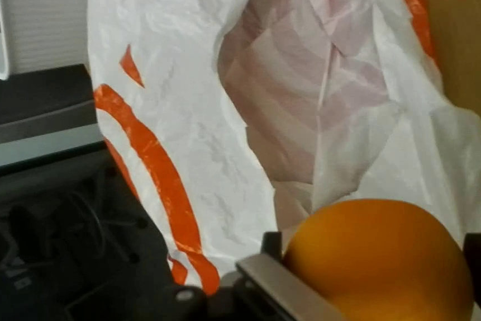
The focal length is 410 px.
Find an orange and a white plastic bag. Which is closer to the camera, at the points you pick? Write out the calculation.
Orange: pixel (375, 254), depth ~ 12.8 cm
White plastic bag: pixel (277, 112), depth ~ 39.1 cm
Comparison: 12.8 < 39.1
Closer to the camera: orange
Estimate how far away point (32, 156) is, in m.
2.076
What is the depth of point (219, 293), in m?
0.119
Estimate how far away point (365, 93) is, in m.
0.325
